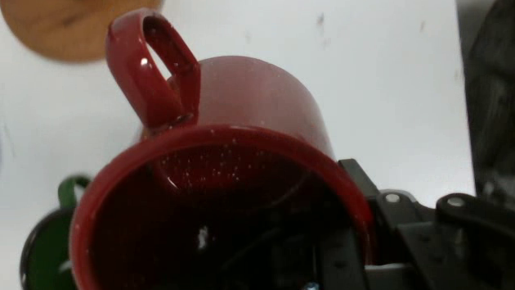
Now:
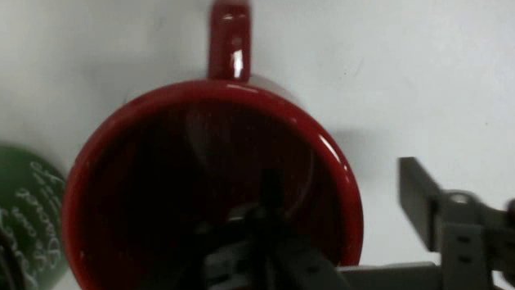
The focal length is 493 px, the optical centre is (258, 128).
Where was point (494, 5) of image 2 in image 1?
[421, 154]
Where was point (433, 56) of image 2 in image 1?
[385, 181]
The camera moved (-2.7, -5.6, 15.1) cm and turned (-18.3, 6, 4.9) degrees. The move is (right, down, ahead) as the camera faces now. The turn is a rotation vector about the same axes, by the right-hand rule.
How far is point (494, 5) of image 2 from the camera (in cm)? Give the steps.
Same point in image 1: (421, 154)
Lens distortion: small
With the camera's turn undone = (421, 154) rotated by (18.3, -6, -4.9) degrees = (365, -17)
Parallax in x = 365 - 494 = -129 px
Pixels from centre = 365 - 258 = 107 px
Depth = (focal length · move right - pixels from centre · move ahead) / parallax = (493 · (-2.7) - 107 · 15.1) / (-129) = (-1331.1 - 1615.7) / (-129) = -2946.8 / (-129) = 22.8 cm
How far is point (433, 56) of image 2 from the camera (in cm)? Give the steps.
Same point in image 1: (385, 181)
Lens distortion: small
With the camera's turn undone = (385, 181) rotated by (18.3, -6, -4.9) degrees = (330, 13)
Parallax in x = 330 - 433 = -103 px
Pixels from centre = 330 - 258 = 72 px
Depth = (focal length · move right - pixels from centre · move ahead) / parallax = (493 · (-2.7) - 72 · 15.1) / (-103) = (-1331.1 - 1087.2) / (-103) = -2418.3 / (-103) = 23.5 cm
